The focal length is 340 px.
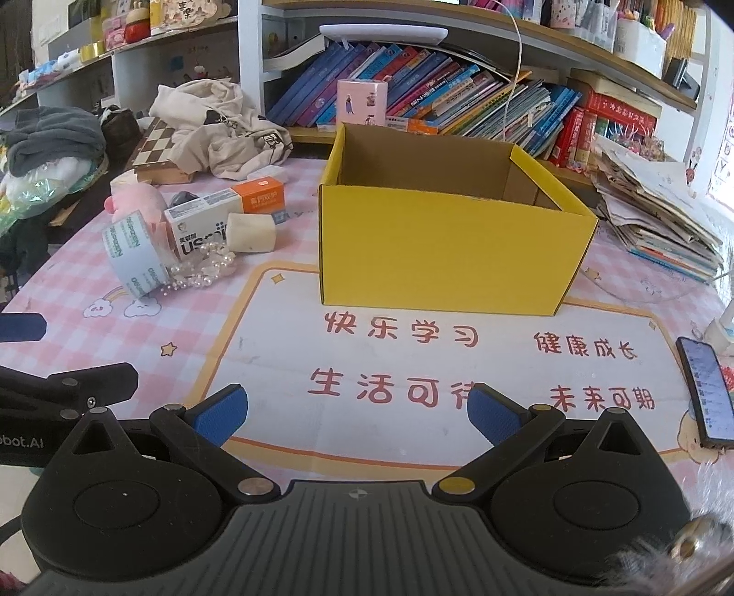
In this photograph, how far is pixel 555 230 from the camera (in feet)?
0.811

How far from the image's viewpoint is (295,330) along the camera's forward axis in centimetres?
29.1

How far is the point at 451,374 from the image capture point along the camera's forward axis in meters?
0.263

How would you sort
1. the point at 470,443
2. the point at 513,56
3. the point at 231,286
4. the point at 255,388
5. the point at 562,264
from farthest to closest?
the point at 513,56 → the point at 231,286 → the point at 562,264 → the point at 255,388 → the point at 470,443

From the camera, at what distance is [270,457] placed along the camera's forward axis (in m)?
0.206

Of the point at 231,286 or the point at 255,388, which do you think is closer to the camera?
the point at 255,388

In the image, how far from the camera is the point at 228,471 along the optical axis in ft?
0.199

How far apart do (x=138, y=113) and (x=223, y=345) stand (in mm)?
804

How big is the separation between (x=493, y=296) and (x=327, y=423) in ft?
0.609

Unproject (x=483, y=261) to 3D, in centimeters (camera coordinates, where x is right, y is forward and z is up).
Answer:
(10.7, 27.2, 3.7)

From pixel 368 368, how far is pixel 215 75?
0.822 m

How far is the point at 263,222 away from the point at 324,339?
0.535 feet

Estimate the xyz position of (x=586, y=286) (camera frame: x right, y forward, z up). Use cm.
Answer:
(29.0, 35.9, 2.4)

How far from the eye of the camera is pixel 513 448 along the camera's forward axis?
0.067 m

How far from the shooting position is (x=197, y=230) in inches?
13.75

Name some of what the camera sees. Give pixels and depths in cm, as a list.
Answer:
- open yellow cardboard box (441, 248): 26.5 cm

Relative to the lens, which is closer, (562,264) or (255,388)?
(255,388)

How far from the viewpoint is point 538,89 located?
50.9cm
